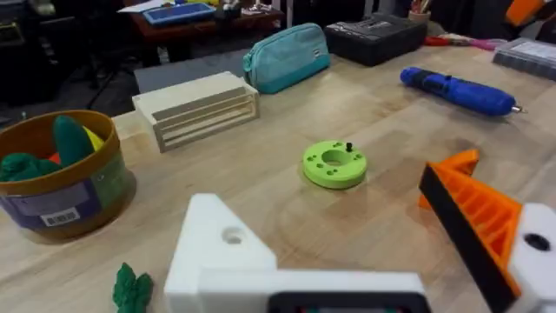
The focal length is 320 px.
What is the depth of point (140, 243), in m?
0.356
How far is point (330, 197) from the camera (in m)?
0.407
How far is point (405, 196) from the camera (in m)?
0.407
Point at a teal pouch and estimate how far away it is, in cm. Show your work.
Pixel: (284, 59)
Edges: (274, 34), (297, 83)
Size in the image = √((297 − 274)² + (83 − 34)²) = 54 px
Actual size ≈ 10.8 cm
Depth = focal length × actual size ÷ size in the image = 320 × 10.8 ÷ 54 = 64.0 cm
